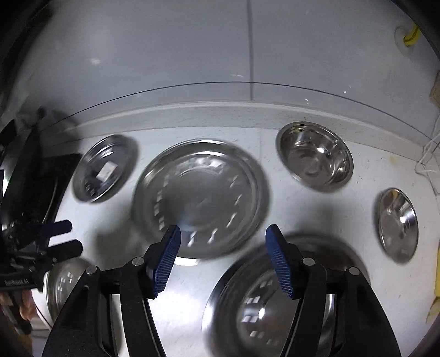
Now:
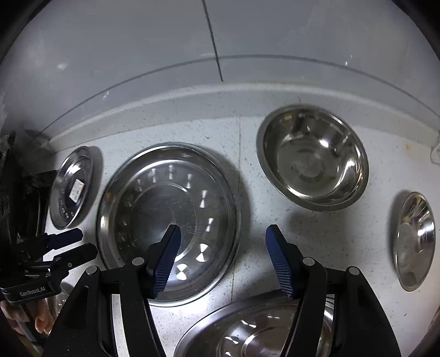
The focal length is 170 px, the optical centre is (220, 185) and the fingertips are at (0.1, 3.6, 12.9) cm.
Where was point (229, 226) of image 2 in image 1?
[253, 201]
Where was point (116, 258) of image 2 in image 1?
[150, 224]
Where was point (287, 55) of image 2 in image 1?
[300, 85]
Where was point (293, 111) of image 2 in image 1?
[300, 126]
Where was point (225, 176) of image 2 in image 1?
[250, 167]
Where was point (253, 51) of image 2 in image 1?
[278, 80]
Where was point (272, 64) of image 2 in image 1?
[289, 91]
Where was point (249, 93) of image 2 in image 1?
[270, 110]
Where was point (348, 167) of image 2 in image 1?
[338, 164]
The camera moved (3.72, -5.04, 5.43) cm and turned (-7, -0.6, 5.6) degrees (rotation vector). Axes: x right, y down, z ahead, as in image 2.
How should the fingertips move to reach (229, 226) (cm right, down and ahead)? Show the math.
In image 1: (253, 201)
Lens distortion: small
Without the rotation = (253, 201) rotated by (7, 0.6, -5.6) degrees = (255, 177)
Parallax in y = 177 − 226 = -49 px
Pixels from centre = 177 − 185 = -8 px
Depth = (focal length × move down − pixels from centre × move ahead) / parallax = (170 × (-5.04) − (-8) × 5.43) / (-49) = (-856.8 − (-43.44)) / (-49) = -813.36 / (-49) = 16.6 cm
Right of the camera = (x − centre x) × depth / focal length = (229 − 220) × 16.6 / 170 = 0.9 cm
Down from the camera = (y − centre y) × depth / focal length = (226 − 185) × 16.6 / 170 = 4.0 cm
Offset = (right, down, depth) − fingertips = (0.9, 4.0, 16.6) − (0.1, 3.6, 12.9) = (0.8, 0.4, 3.7) cm
Is that point where the fingertips would close? no
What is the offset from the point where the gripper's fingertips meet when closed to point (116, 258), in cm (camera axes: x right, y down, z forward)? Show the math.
In image 1: (150, 224)
Lens distortion: too large to triangulate
Depth by eye ≈ 16.3 cm
Right of the camera ≈ -12.6 cm
Down from the camera ≈ 8.8 cm
Offset = (right, down, depth) − fingertips = (-12.6, 8.8, 16.3) − (0.1, 3.6, 12.9) = (-12.7, 5.2, 3.4) cm
Is that point where the fingertips would close? no
